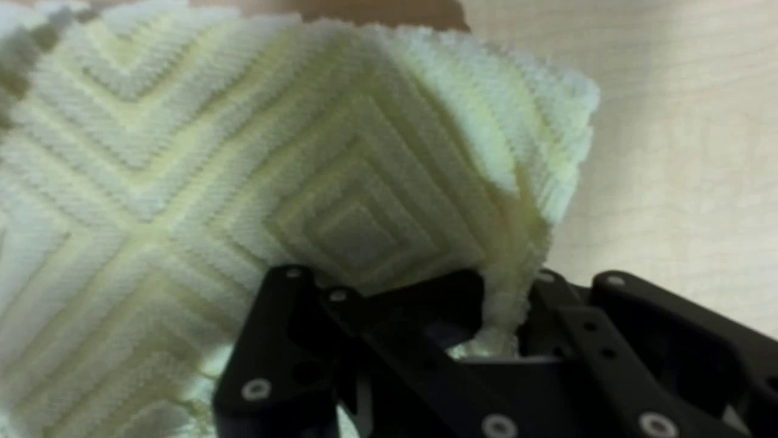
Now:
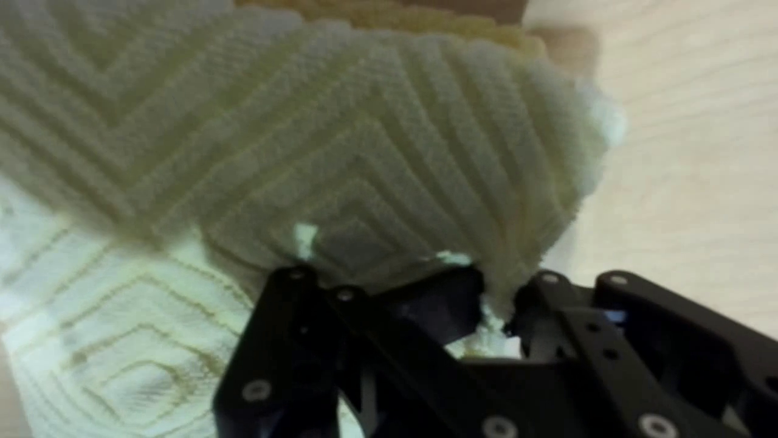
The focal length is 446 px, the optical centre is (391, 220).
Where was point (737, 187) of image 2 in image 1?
out of view
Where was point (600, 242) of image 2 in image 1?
[755, 175]
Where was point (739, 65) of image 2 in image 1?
out of view
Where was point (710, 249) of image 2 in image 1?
out of view
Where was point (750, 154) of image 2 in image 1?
out of view
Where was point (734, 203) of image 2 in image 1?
out of view
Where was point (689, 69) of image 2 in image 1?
out of view
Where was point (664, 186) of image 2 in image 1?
out of view
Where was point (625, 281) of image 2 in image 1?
on the gripper
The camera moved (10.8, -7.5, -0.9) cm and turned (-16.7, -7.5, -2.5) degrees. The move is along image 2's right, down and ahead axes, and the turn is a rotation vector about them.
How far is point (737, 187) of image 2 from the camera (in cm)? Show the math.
Same point in image 1: out of view, so can't triangulate
Depth by eye ≈ 16.8 cm
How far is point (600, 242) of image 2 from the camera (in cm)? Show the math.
Same point in image 1: (755, 175)
Lens distortion: small
Corrected for the turn = (755, 175) rotated by (16.7, 7.5, 2.5) degrees = (905, 41)
Shift in x = 905 - 600 = 305 px
Pixels from centre = 905 - 391 = 514 px
Depth = (focal length × move right - pixels from centre × move ahead) / shift = (446 × 10.8 - 514 × (-0.9)) / 305 = (4816.8 - (-462.6)) / 305 = 5279.4 / 305 = 17.3 cm
